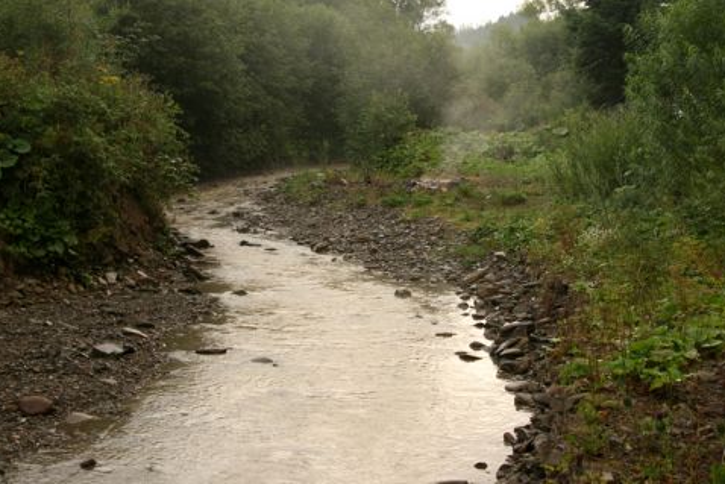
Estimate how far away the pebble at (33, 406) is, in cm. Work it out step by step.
Edge pixels: (17, 407), (54, 404)
Real span ≈ 32.1 cm
Span in pixels = sqrt((54 - 17)^2 + (407 - 404)^2) = 37 px
Focal length ≈ 750 px
Depth = focal length * real span / span in pixels = 750 * 32.1 / 37 = 650.7 cm
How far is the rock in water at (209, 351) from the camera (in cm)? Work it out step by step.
Edge pixels: (194, 351), (227, 351)
Real span ≈ 37.4 cm
Span in pixels = 227 - 194 = 33 px
Depth = focal length * real span / span in pixels = 750 * 37.4 / 33 = 850.0 cm
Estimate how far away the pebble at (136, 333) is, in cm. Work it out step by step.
Edge pixels: (121, 328), (148, 335)
Real span ≈ 32.2 cm
Span in pixels = sqrt((148 - 121)^2 + (335 - 328)^2) = 28 px
Depth = focal length * real span / span in pixels = 750 * 32.2 / 28 = 862.5 cm
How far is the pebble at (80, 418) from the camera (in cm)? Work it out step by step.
Edge pixels: (65, 418), (99, 418)
Real span ≈ 29.2 cm
Span in pixels = 99 - 65 = 34 px
Depth = focal length * real span / span in pixels = 750 * 29.2 / 34 = 644.1 cm
